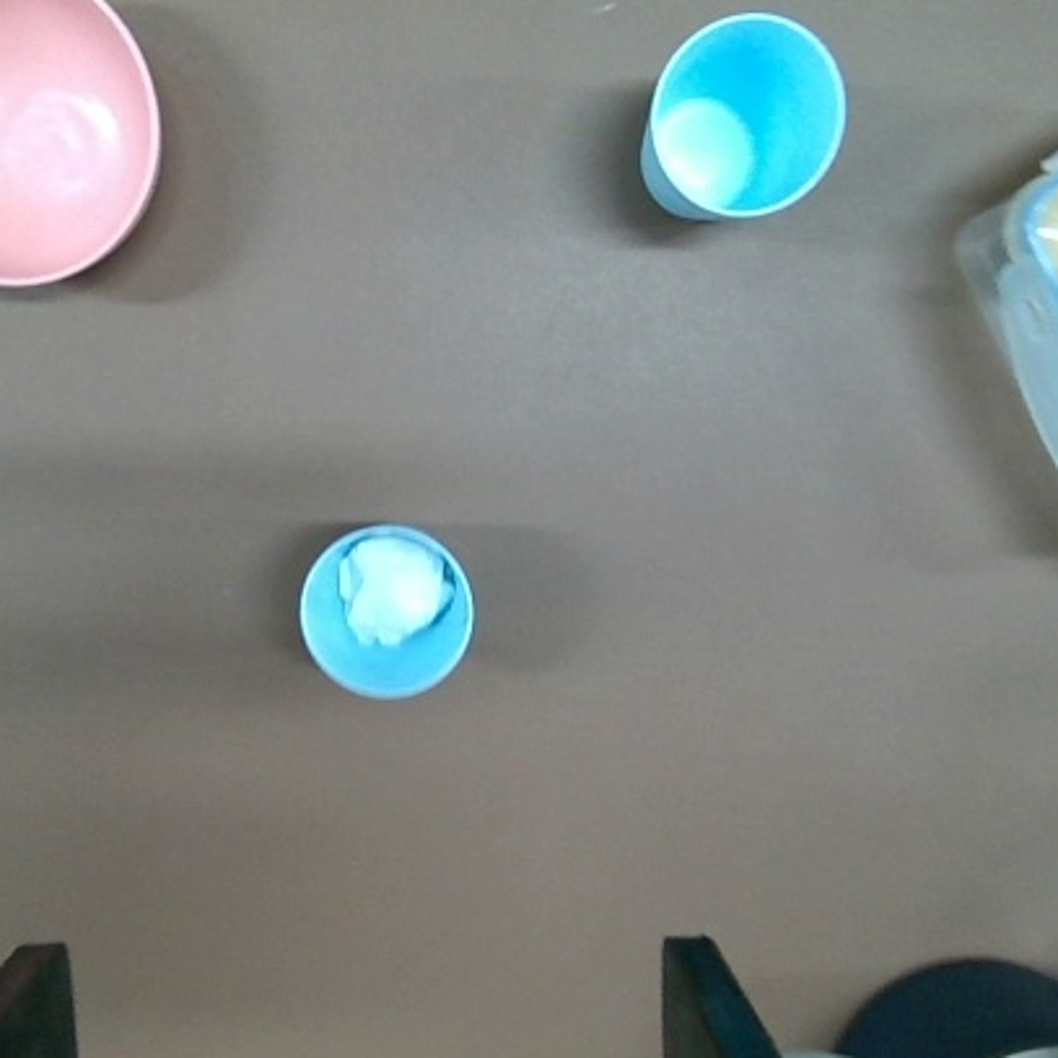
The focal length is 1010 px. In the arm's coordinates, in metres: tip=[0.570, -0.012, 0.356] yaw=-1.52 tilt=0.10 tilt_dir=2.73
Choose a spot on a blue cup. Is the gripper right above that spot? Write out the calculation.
Blue cup: at (745, 130)
Going straight down, the gripper lands at: (438, 564)
Gap right in the image: about 0.147 m
Gap up in the image: about 0.205 m
Image right, in the arm's axes = (cos(yaw), sin(yaw)) = (cos(-1.52), sin(-1.52)) = (0.051, -0.999)
Image up, in the arm's axes = (-sin(yaw), cos(yaw)) = (0.999, 0.051)
Move = gap right * image right + gap up * image up = 0.147 * (0.051, -0.999) + 0.205 * (0.999, 0.051) = (0.212, -0.136) m
Target = tip + move = (0.570, -0.012) + (0.212, -0.136) = (0.782, -0.148) m
Distance to move = sqrt(0.212^2 + (-0.136)^2) = 0.252 m
Lined up (within 0.02 m)? 0.252 >= 0.02, so no
